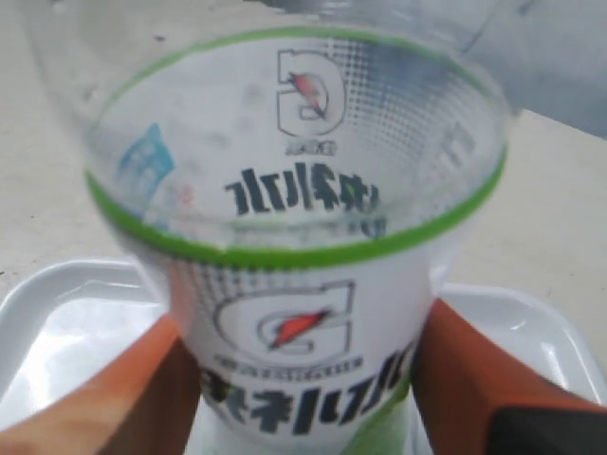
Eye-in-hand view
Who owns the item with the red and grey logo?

Can't tell from the photo

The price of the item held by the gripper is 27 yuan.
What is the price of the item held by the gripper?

The item held by the gripper costs 27 yuan.

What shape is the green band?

A ring

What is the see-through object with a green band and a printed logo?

It is a clear plastic cup.

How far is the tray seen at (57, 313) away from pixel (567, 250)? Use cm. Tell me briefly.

Around 27.6 cm, point to point.

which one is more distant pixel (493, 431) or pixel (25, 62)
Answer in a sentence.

Pixel (25, 62) is further.

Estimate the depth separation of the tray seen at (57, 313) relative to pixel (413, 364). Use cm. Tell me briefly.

Just about 11.2 cm.

